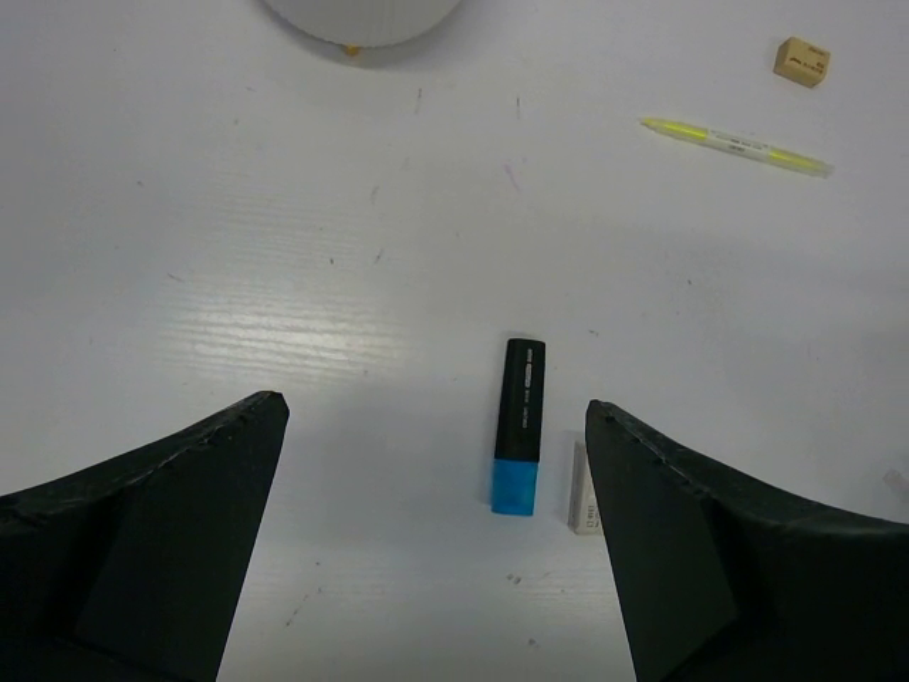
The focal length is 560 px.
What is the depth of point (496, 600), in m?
0.337
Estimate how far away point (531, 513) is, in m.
0.331
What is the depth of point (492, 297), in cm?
34.8
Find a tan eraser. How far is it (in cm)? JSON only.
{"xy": [803, 63], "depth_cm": 38.6}
